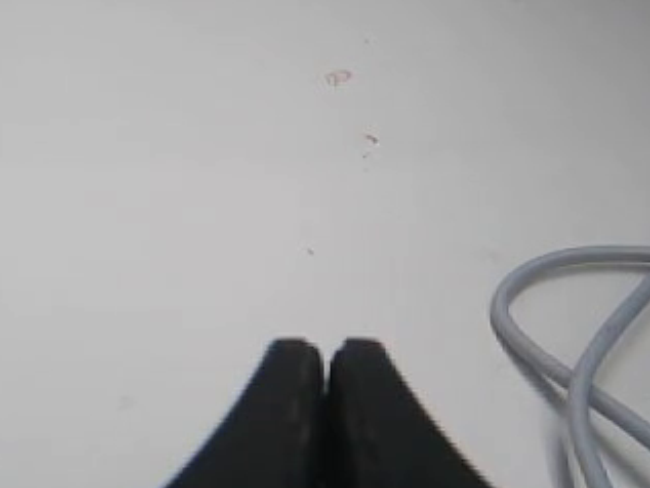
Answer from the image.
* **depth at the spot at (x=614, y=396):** 0.368 m.
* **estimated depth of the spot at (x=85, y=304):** 0.407 m.
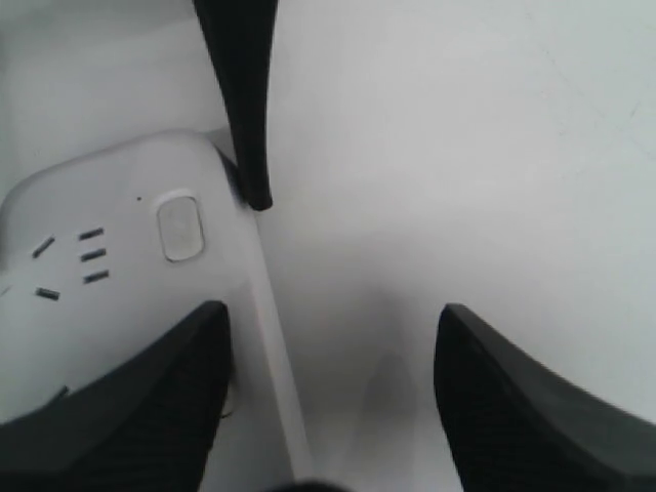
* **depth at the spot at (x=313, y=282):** 0.152 m.
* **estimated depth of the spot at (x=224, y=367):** 0.112 m.
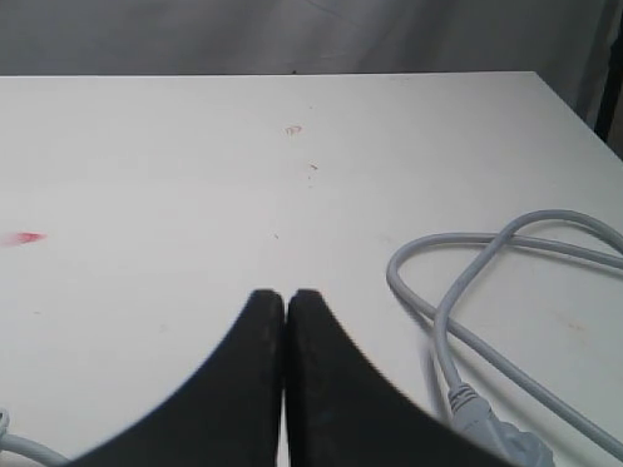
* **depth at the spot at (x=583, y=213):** 0.473 m.
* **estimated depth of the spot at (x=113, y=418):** 0.310 m.
